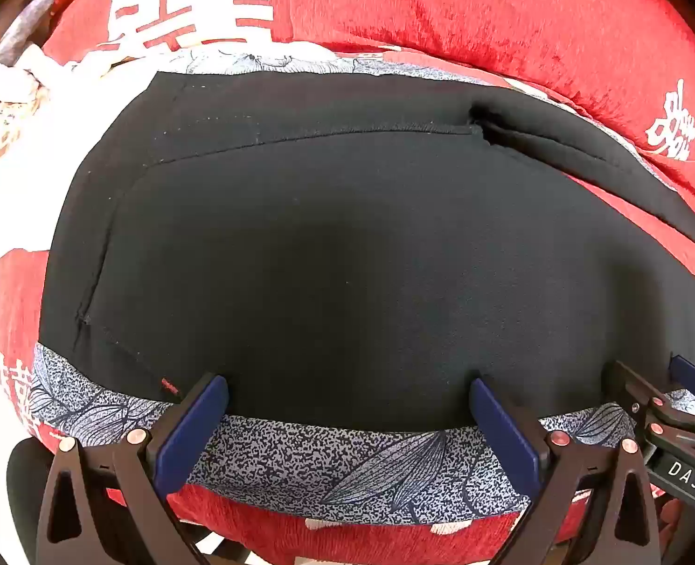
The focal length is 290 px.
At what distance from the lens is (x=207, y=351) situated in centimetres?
11.3

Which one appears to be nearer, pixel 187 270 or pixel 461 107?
pixel 187 270

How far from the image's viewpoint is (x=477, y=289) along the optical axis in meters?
0.12

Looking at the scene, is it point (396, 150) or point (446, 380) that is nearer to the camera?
point (446, 380)

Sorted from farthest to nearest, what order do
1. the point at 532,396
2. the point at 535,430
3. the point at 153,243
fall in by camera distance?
the point at 153,243
the point at 532,396
the point at 535,430

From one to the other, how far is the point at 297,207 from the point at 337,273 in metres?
0.04

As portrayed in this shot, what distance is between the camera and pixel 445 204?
0.448 ft

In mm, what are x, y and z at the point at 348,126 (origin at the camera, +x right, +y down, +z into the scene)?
(1, -94, 155)

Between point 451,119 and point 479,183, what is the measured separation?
51 millimetres

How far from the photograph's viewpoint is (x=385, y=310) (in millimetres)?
119

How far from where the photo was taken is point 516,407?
0.258 ft

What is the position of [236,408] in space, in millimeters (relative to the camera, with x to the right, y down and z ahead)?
(-47, 53, 107)

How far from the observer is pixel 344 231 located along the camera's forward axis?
0.431ft

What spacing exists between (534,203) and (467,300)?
0.264ft

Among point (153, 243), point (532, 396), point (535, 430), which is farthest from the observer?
point (153, 243)

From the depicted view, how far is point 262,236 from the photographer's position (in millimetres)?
131

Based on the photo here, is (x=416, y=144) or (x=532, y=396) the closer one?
(x=532, y=396)

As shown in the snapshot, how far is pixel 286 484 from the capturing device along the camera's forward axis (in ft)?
0.31

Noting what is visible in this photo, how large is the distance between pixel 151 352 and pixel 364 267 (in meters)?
0.11

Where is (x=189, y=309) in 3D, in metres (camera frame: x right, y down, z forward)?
(-0.073, 0.012, 0.119)

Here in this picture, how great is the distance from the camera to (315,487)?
9.5cm

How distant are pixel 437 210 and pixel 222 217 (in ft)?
0.35

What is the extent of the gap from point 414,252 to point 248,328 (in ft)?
0.27
